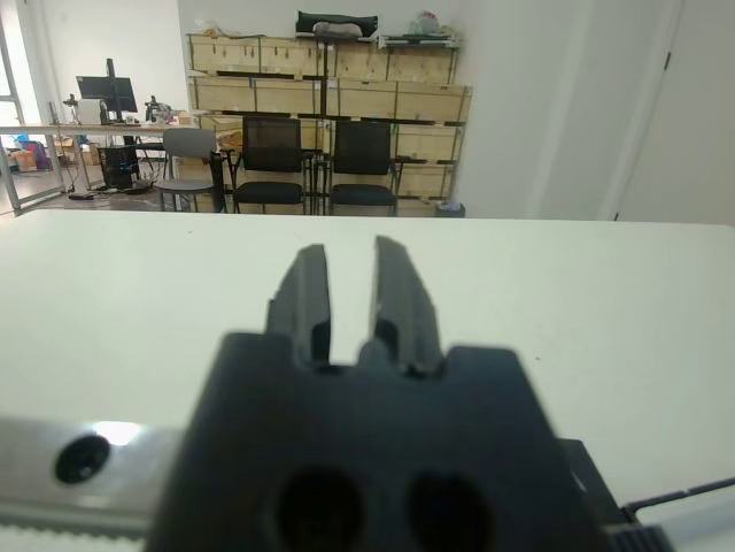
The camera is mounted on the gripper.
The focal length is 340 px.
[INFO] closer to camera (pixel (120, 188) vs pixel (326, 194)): pixel (326, 194)
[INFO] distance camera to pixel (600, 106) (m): 1.99
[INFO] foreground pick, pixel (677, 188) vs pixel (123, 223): pixel (123, 223)
